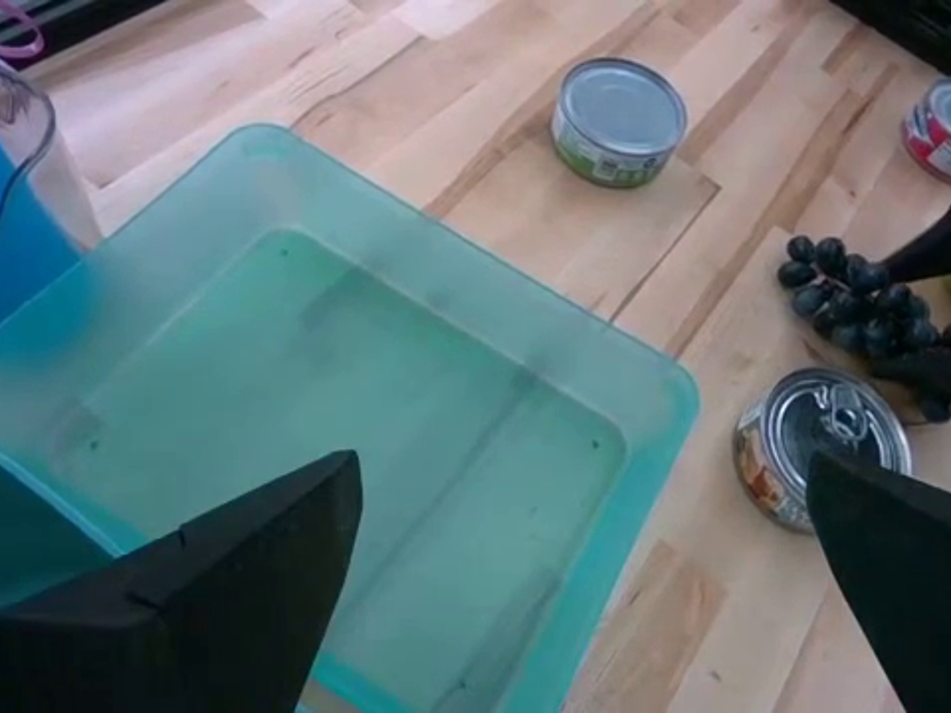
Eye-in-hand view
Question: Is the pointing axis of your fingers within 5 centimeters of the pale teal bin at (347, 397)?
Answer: no

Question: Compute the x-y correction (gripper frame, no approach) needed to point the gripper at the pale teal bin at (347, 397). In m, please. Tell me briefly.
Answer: Shift 0.104 meters left and 0.073 meters down.

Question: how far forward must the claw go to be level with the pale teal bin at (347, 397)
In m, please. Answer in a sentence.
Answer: The remaining forward travel before the fingers are even with the pale teal bin at (347, 397) is 0.204 meters.

